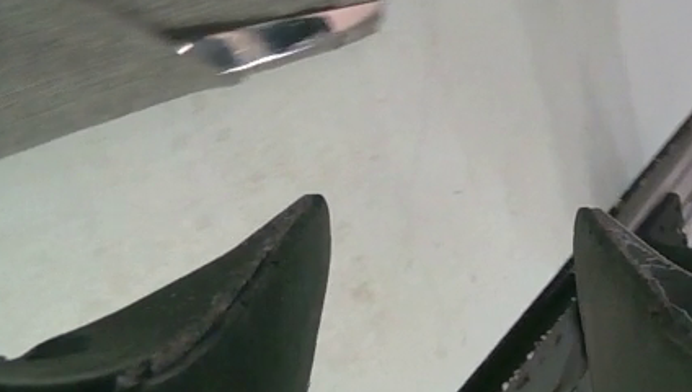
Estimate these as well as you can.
**Question:** When you look at this photo, can you tell me which of the two, pixel (508, 164) or pixel (257, 250), is positioned farther away from the camera that took it?
**Answer:** Pixel (508, 164)

**Question:** Please determine how far apart pixel (157, 200) and pixel (227, 347) are. [millimetres]
**Answer:** Approximately 229 millimetres

**Question:** Let me know the depth of pixel (157, 200). [millimetres]
**Answer:** Approximately 309 millimetres

**Question:** Give an estimate of the distance between pixel (346, 13) and pixel (508, 164). [millimetres]
**Answer:** Approximately 186 millimetres

**Question:** Next: pixel (227, 347) or pixel (542, 121), which is closer to the camera?
**Answer:** Pixel (227, 347)

**Question:** What's the 3D distance pixel (542, 121) to pixel (257, 250)? [millimetres]
**Answer:** Approximately 420 millimetres

**Question:** Distance of pixel (454, 113) from camera < 200 millimetres? (Y/N)
**Answer:** N

